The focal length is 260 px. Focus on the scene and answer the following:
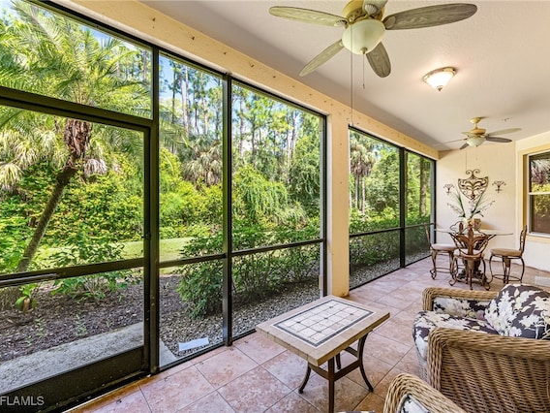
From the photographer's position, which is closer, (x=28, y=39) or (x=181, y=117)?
(x=28, y=39)

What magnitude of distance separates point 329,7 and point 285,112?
1366 millimetres

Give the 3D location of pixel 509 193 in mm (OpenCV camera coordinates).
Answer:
(5223, -289, 5413)

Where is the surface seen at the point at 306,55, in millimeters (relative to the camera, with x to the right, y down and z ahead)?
(307, -1448, 2443)

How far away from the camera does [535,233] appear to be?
4.96 m

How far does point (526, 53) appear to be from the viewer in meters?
2.26

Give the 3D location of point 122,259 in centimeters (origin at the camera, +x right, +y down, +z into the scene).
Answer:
(-115, 40, 199)

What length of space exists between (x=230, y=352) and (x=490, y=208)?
653 centimetres

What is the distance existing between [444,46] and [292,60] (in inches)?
54.4

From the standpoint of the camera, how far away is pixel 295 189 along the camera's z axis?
3291 mm

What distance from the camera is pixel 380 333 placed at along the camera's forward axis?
2600mm

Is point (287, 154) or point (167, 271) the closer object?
point (167, 271)

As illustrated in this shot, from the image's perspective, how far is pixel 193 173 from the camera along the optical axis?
240cm

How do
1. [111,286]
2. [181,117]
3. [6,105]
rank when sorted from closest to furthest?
[6,105]
[111,286]
[181,117]

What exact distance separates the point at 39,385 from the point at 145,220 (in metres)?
1.21

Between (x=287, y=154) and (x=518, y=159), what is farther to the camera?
(x=518, y=159)

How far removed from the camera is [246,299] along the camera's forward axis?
2.85m

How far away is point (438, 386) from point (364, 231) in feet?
10.0

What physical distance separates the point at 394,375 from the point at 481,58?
9.83 feet

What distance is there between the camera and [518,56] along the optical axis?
2309 millimetres

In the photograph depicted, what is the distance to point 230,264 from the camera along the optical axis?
2.52 m

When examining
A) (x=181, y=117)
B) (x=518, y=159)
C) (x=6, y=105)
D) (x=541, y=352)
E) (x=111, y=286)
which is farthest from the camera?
(x=518, y=159)

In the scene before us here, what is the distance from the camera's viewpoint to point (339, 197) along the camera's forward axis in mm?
3540
